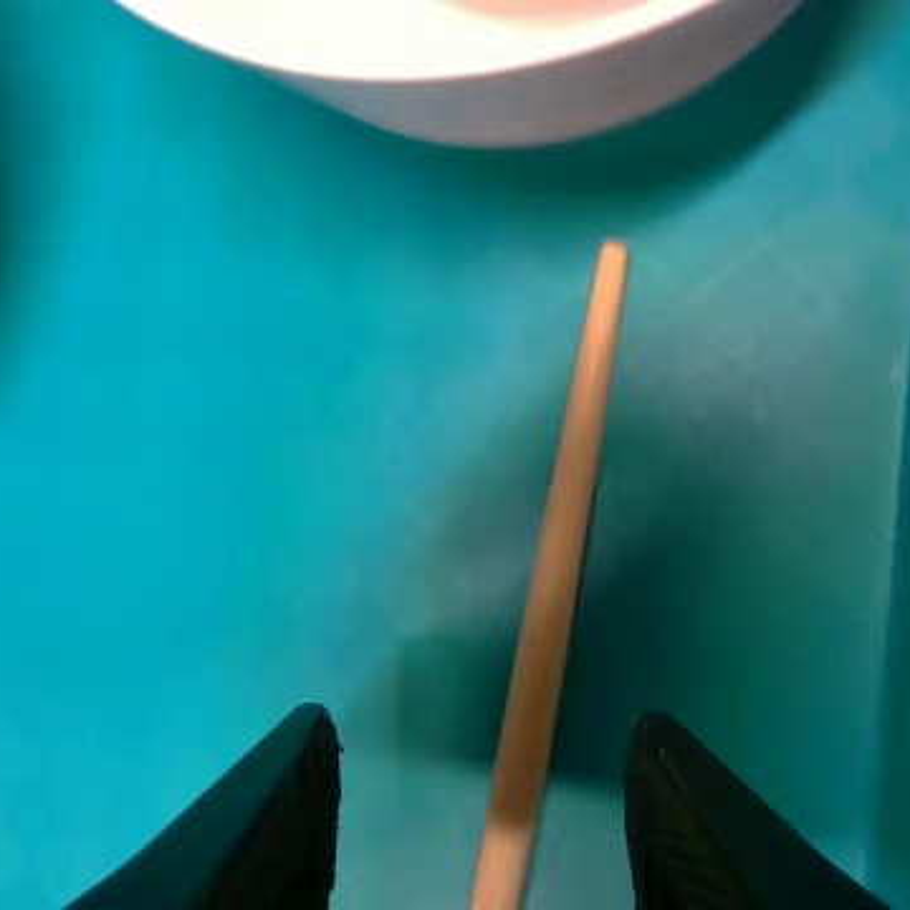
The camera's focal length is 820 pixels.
How far forward along the approach axis does the bowl located at <494, 74> sit relative to the gripper's fingertips?
about 0.014m
How far away along the pointing direction is the teal tray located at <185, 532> from the gripper fingertips?
about 0.042m
Based on this wrist cam shot, is the chopstick left of where the TCP is now? Yes or no?
no
If the end effector travels 0.02m straight along where it's pointed, does it stop short of the chopstick? Yes or no?
yes
the move, not forward, that aims the claw at the teal tray?
0.047m to the left / 0.005m up
